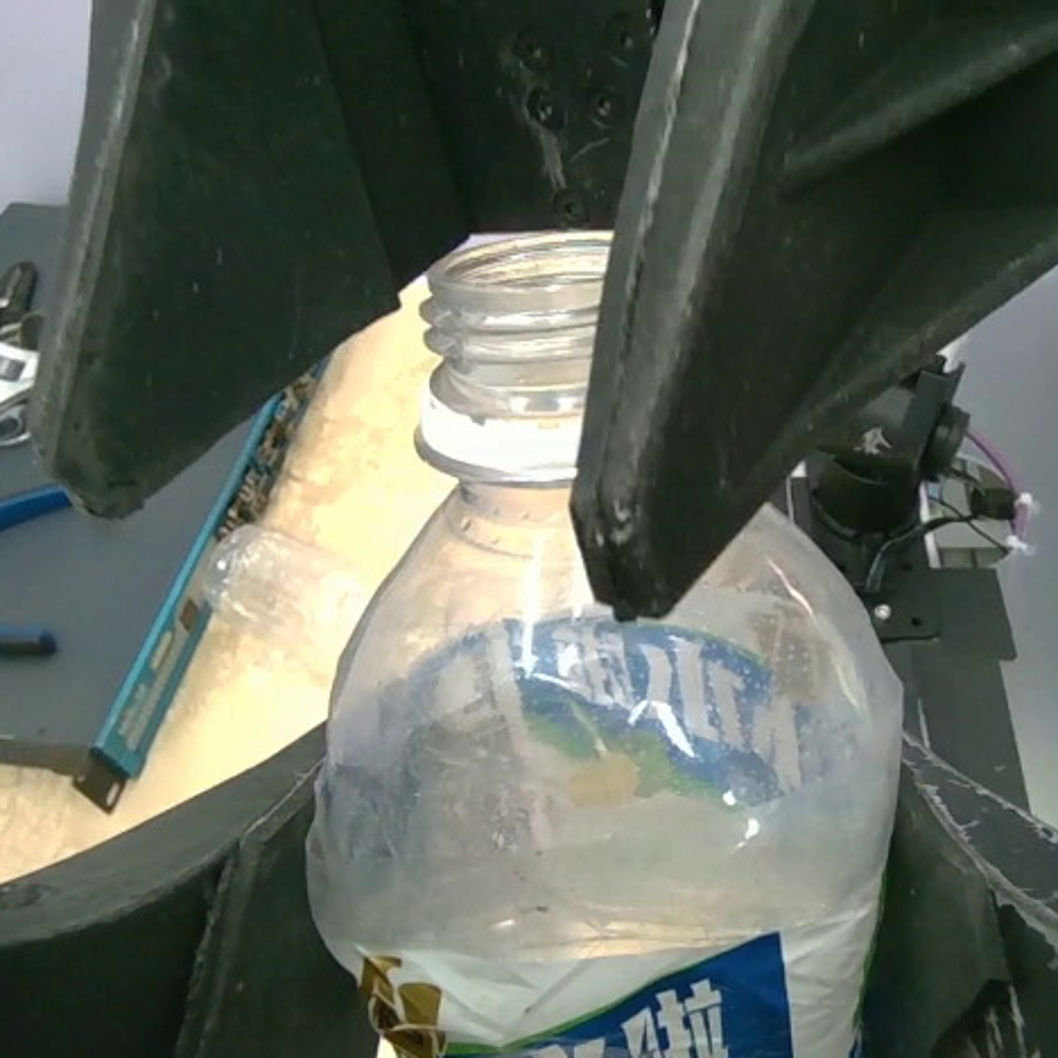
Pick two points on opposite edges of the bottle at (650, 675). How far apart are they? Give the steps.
Real size: about 5.9 cm
Edges: (353, 639), (901, 707)
Size in the image = sqrt((901 - 353)^2 + (707 - 639)^2) = 552 px
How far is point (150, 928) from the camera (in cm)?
6.9
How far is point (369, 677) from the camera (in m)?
0.098
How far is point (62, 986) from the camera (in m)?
0.059
